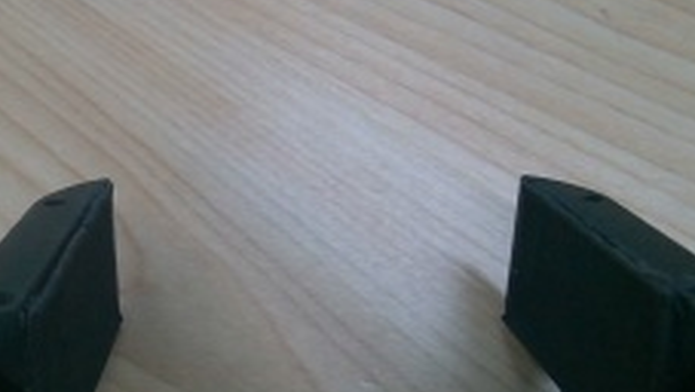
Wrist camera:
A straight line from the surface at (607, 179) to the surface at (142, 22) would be 9 cm long.
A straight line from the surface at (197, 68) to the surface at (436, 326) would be 7 cm long.
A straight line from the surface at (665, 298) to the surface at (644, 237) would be 1 cm long.
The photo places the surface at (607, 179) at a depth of 13 cm.
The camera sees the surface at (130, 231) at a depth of 11 cm.
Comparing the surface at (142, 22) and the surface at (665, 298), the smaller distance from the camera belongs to the surface at (665, 298).
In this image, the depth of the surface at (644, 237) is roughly 8 cm.
